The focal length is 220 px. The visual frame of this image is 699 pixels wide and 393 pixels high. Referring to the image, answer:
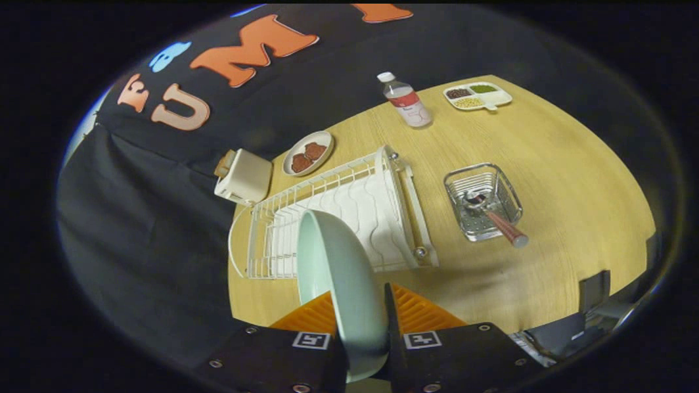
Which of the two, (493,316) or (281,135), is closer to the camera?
(493,316)

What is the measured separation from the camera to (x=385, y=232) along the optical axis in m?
0.393

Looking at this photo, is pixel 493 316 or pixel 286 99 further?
pixel 286 99

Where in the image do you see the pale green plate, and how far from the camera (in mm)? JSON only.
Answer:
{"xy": [339, 277], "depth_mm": 97}

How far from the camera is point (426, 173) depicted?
40.8 cm

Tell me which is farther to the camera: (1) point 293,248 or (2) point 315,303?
(1) point 293,248

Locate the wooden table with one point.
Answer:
(560, 185)

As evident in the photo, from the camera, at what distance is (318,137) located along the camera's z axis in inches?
26.40

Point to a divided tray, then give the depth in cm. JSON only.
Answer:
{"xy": [477, 96], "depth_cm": 39.6}

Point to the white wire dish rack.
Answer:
(339,210)

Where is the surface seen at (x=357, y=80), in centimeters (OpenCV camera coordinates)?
(1.8, -43.8, 61.2)

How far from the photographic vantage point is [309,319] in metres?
0.092

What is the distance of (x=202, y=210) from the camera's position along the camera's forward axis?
1021 millimetres

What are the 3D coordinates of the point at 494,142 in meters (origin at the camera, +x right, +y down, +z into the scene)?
(0.285, -0.132, 0.348)

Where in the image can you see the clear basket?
[484, 202]

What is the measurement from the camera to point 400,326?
0.265 ft

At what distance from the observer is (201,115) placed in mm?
668

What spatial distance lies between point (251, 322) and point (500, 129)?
3.001 feet

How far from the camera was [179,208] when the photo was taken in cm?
90.4

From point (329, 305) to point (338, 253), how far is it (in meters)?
0.037

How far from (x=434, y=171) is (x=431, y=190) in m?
0.046

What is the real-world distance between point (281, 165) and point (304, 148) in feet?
0.443

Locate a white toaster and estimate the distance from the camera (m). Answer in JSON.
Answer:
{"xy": [243, 177], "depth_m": 0.649}
